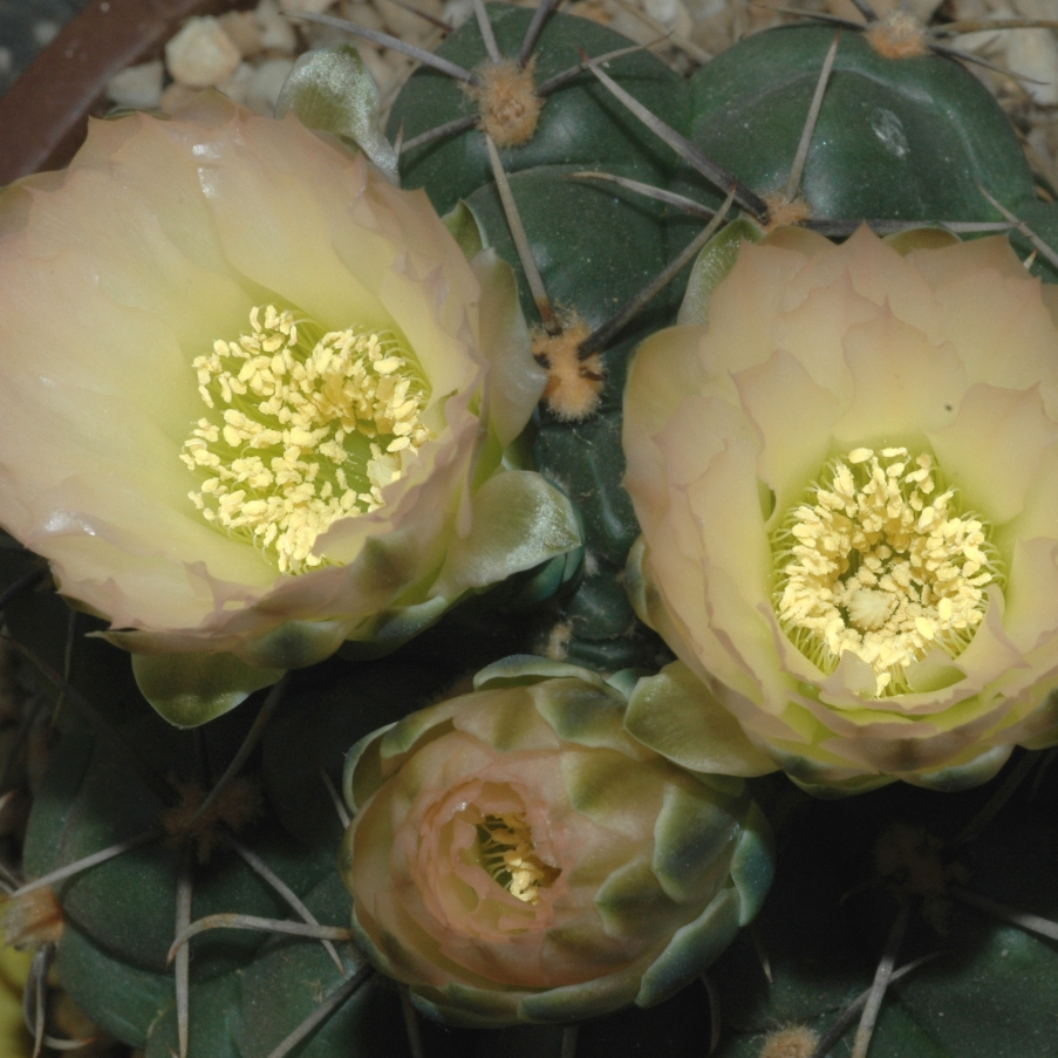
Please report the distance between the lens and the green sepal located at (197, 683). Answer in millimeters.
148

